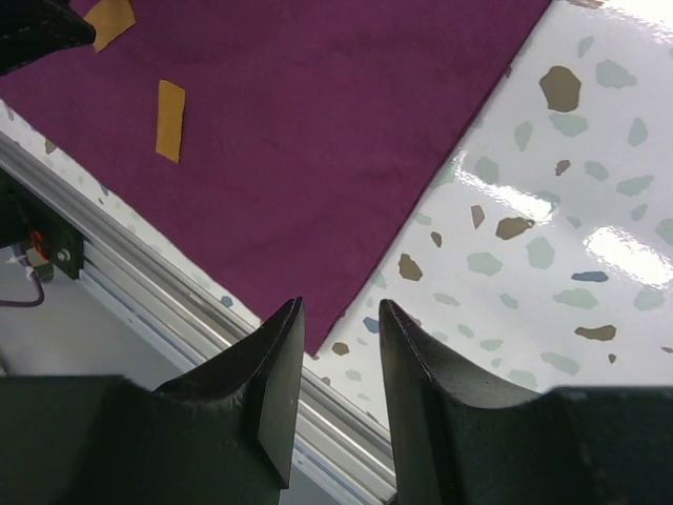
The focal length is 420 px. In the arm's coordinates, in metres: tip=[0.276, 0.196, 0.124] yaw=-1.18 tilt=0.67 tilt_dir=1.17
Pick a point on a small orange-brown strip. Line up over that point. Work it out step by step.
Small orange-brown strip: pixel (171, 95)
Spot straight below the gripper: (438, 219)
Offset right in the image ≈ -0.201 m
Offset up in the image ≈ 0.063 m
Image right, in the arm's axes = (cos(yaw), sin(yaw)) = (cos(-1.18), sin(-1.18)) = (0.381, -0.925)
Image up, in the arm's axes = (-sin(yaw), cos(yaw)) = (0.925, 0.381)
Move = offset right * image right + offset up * image up = -0.201 * (0.381, -0.925) + 0.063 * (0.925, 0.381) = (-0.018, 0.210) m
Target = tip + move = (0.276, 0.196) + (-0.018, 0.210) = (0.258, 0.406) m
Distance to move = sqrt((-0.018)^2 + 0.210^2) = 0.211 m
Lined up already (within 0.02 m)? 0.211 >= 0.02, so no
